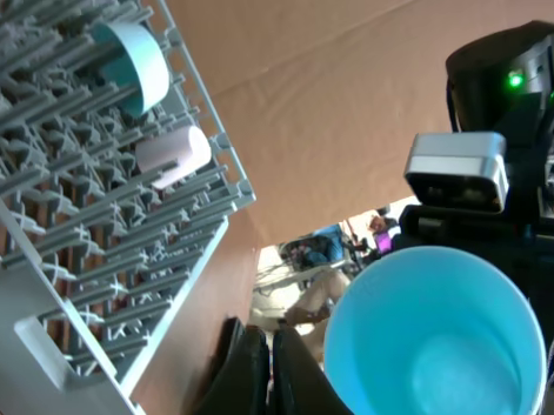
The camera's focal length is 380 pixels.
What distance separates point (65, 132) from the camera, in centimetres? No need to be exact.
Approx. 41 cm
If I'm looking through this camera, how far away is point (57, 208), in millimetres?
Approx. 365 mm
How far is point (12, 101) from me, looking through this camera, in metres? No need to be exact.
Approx. 0.37 m
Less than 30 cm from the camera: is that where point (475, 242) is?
Yes
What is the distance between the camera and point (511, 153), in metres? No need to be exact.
Approx. 0.18 m
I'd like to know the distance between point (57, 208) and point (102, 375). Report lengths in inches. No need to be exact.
Approx. 7 in
